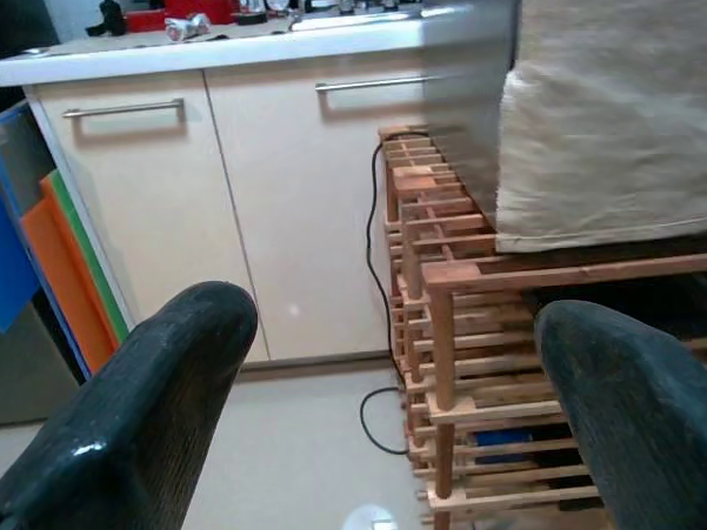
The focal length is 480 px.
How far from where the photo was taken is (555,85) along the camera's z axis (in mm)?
351

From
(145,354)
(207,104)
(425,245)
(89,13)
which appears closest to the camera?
(145,354)

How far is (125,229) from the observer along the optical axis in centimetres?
95.2

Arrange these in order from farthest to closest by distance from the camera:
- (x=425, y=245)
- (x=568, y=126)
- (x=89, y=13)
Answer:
(x=89, y=13)
(x=425, y=245)
(x=568, y=126)

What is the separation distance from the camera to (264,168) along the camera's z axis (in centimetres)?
88.9

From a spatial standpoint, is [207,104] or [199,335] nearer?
[199,335]

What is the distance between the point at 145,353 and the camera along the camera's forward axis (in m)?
0.070

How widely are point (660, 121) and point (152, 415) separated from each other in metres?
0.414

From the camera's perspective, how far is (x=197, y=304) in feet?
0.278

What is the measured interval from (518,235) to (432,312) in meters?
0.104

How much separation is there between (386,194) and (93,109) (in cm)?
53.8

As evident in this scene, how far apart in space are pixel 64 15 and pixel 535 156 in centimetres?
125.1

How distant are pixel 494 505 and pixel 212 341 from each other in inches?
29.41

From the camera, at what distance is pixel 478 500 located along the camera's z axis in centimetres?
69.4

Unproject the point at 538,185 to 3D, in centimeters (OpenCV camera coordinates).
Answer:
(15.1, -6.5, 38.9)

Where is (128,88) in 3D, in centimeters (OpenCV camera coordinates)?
(-38.3, -30.0, 81.6)

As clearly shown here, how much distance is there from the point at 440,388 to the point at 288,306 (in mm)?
586

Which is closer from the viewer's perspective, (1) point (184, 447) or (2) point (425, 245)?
(1) point (184, 447)

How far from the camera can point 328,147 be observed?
86.9 centimetres

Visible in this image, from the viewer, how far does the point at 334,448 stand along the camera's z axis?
1.021 meters

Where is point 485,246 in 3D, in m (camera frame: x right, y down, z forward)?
(0.130, -0.018, 0.472)

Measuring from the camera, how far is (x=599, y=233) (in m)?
0.403

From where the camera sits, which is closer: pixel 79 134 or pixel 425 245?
pixel 425 245
